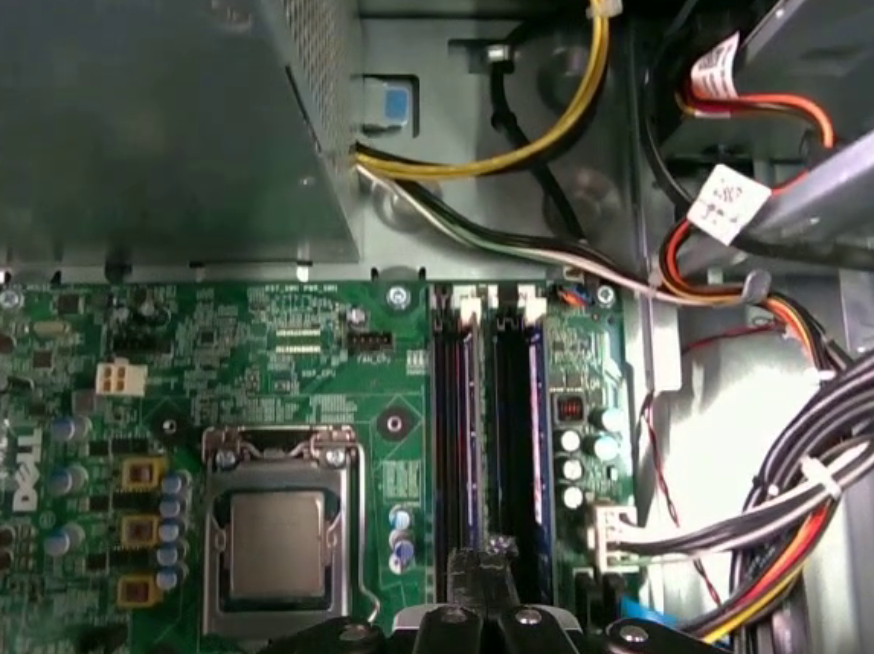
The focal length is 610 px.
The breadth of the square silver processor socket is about 3.0 cm.
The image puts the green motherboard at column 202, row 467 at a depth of 20.0 cm.
